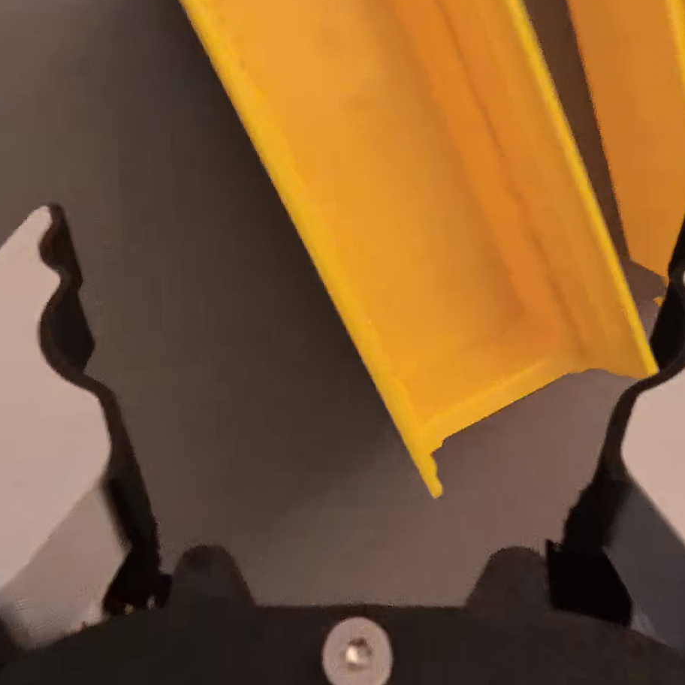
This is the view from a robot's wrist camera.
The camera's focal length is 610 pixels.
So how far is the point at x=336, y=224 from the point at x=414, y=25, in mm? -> 112 mm.
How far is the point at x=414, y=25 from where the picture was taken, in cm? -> 28.2 cm.
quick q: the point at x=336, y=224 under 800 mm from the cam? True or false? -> True.
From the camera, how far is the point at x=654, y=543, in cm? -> 6.7 cm.
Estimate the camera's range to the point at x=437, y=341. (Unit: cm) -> 35.0 cm.
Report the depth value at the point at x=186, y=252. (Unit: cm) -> 33.4 cm.
